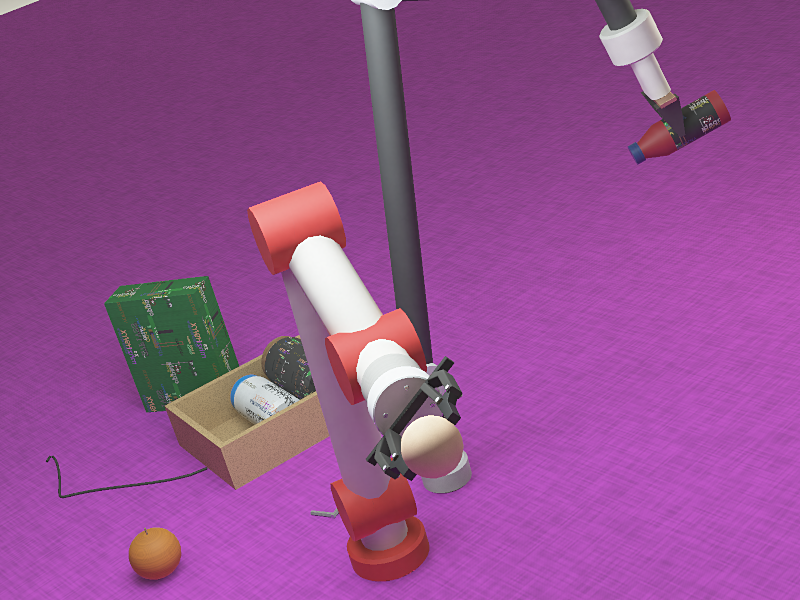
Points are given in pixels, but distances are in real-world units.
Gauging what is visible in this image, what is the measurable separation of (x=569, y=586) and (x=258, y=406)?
2.094 feet

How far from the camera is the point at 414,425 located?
117.6 cm

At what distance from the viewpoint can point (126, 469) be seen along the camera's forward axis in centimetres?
204.3

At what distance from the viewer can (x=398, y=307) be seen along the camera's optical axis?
5.500ft

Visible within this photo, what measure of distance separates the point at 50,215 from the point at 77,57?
70.67 inches

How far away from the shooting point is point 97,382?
234.9cm

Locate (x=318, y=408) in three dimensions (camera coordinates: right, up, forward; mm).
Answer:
(-123, -164, 1958)

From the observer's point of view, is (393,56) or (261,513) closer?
(393,56)

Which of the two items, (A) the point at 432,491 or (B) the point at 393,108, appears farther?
(A) the point at 432,491

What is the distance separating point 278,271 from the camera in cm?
141.2

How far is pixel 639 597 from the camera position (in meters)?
1.492

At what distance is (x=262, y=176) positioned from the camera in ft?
10.310

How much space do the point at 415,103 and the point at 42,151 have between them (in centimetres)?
119.7

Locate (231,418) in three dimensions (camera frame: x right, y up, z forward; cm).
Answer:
(-27.3, -19.2, 210.0)

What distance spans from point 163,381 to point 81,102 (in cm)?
233.1

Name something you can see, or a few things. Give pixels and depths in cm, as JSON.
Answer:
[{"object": "box", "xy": [171, 337], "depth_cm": 210.5}, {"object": "ball", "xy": [431, 447], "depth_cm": 115.9}]

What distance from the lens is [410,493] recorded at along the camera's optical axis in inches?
63.25

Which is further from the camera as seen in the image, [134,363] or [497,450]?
[134,363]
